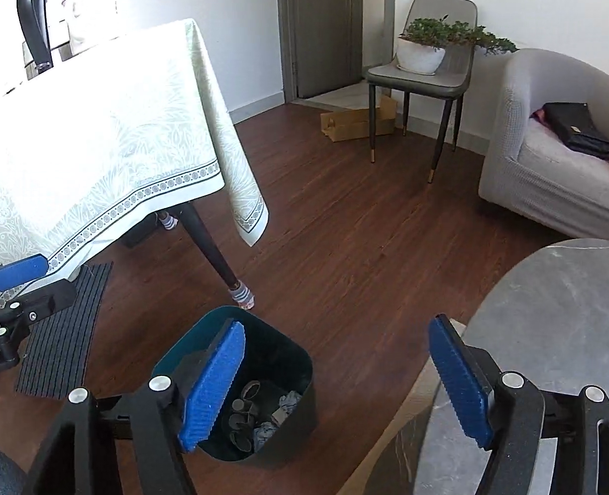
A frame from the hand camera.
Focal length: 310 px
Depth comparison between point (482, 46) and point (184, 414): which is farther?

I think point (482, 46).

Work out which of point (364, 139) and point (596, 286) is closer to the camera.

That's point (596, 286).

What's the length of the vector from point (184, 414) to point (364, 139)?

~1.685 m

